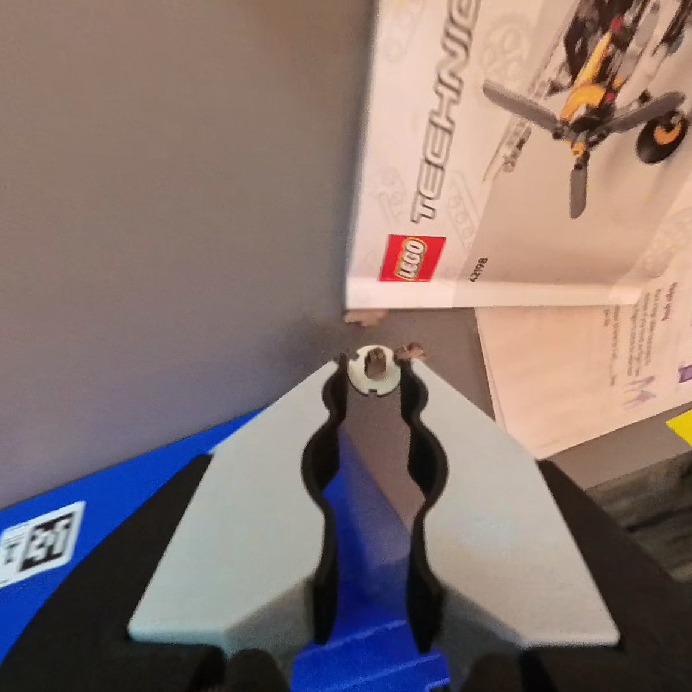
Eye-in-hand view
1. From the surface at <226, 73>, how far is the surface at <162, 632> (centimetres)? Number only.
13.0
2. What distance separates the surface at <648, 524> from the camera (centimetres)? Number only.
230.8
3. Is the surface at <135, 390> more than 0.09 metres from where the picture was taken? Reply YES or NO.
YES
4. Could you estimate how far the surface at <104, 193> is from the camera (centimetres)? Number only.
15.0
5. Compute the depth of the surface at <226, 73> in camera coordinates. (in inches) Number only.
5.4
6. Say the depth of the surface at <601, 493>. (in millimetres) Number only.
2009
